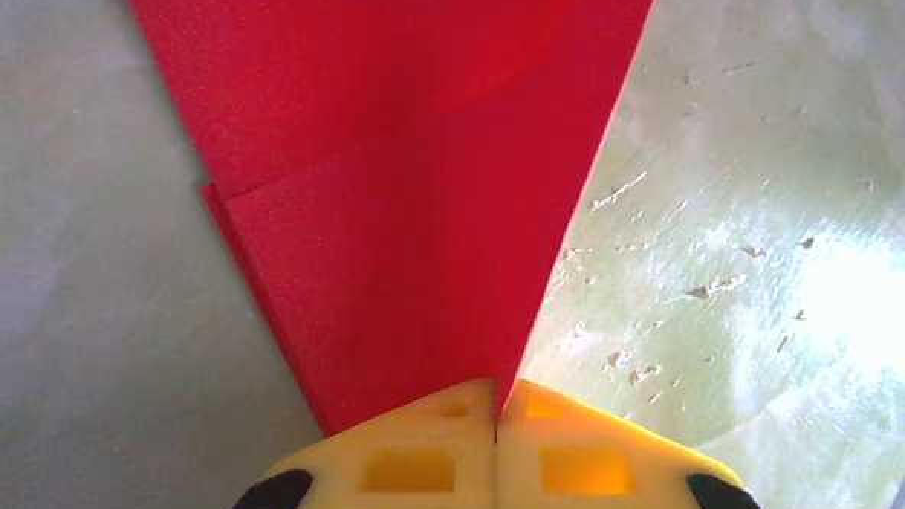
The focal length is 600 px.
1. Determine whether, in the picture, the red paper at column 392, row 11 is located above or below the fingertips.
above
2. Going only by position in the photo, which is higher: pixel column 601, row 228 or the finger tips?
pixel column 601, row 228
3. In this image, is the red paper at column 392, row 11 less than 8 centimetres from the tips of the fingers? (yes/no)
yes
